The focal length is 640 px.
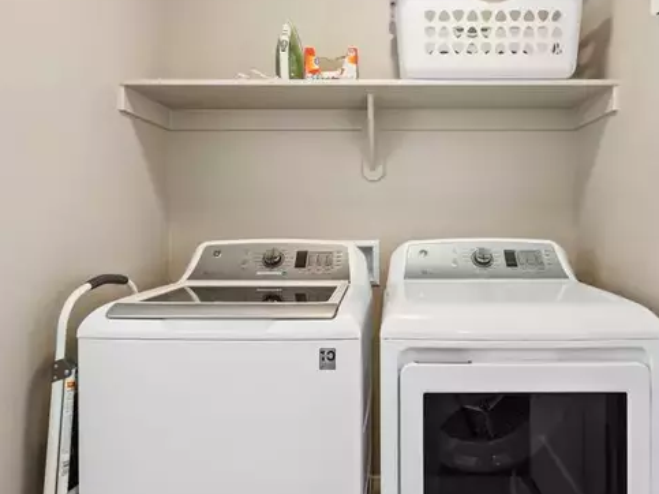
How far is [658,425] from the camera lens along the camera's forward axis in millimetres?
1383

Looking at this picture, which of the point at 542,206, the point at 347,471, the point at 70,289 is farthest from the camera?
the point at 542,206

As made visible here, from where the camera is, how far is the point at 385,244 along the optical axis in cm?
237

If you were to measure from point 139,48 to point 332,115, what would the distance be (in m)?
0.69

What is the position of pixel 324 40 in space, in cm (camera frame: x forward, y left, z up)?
(237, 2, 77)

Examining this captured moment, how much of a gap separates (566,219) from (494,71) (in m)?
0.73

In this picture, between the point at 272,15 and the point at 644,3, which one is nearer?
the point at 644,3

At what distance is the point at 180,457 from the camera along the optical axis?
57.6 inches

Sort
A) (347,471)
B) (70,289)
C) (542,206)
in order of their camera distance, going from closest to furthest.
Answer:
(347,471) < (70,289) < (542,206)

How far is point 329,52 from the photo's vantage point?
238 centimetres

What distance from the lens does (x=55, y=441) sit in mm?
1491

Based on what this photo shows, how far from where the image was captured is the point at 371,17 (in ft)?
7.73

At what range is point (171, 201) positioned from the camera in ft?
8.09

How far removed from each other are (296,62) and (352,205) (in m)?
0.58

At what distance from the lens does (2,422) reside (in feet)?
4.83

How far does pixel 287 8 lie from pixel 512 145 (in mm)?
977

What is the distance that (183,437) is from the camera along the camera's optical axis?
1461 mm

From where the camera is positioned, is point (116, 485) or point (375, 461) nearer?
point (116, 485)

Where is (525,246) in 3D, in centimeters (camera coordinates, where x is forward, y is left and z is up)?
(205, -64, 0)

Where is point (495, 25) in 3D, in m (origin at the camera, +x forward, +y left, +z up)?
(1.86, -0.50, 0.66)

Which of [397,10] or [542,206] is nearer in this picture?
[397,10]

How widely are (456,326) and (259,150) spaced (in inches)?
49.1

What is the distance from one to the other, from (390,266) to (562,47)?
0.86 meters
